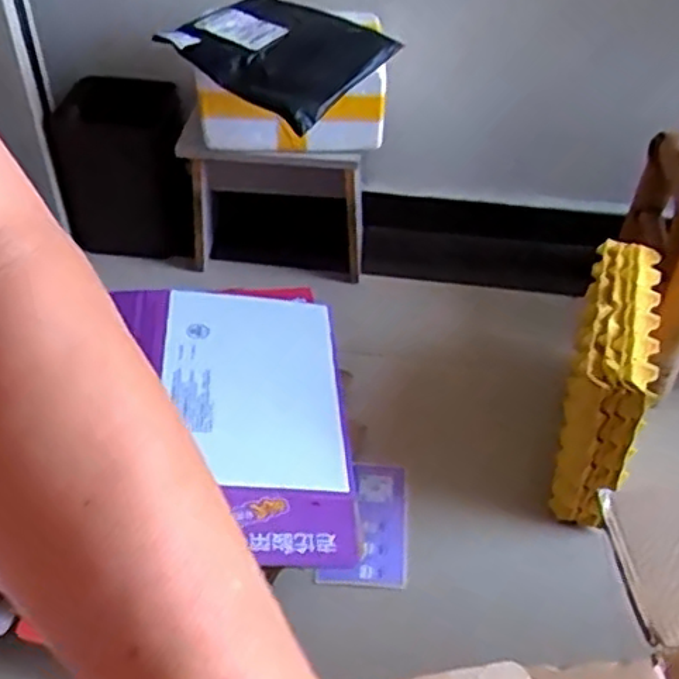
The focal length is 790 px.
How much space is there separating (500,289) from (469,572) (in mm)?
537

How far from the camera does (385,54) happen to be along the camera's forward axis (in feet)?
3.786

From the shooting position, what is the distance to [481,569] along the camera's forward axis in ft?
3.876

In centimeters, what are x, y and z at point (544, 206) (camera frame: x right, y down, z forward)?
(39.9, -25.9, 152.0)

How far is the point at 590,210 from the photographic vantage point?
1.452 meters

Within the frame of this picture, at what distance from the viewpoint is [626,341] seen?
0.947 metres

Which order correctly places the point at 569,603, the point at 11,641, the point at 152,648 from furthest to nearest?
the point at 569,603, the point at 11,641, the point at 152,648

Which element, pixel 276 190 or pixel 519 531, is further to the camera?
pixel 276 190

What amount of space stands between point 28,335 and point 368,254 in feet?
4.488

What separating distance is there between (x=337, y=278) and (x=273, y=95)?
1.503 ft

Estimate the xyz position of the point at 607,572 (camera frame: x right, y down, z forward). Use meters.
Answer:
(0.369, 0.321, 1.071)

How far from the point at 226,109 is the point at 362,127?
0.218m

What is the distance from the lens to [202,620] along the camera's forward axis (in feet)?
0.689

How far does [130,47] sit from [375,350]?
61.9 centimetres

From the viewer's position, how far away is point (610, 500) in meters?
0.729

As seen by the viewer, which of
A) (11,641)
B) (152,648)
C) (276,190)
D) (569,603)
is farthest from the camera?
(276,190)

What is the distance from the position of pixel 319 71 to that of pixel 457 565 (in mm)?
793

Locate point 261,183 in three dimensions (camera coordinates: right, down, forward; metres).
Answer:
(-0.143, -0.286, 1.455)

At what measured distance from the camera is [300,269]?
1.508 m

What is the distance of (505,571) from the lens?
3.812ft

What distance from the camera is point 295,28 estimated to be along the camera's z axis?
4.005 ft

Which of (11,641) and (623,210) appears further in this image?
(623,210)

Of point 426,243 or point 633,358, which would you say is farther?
point 426,243
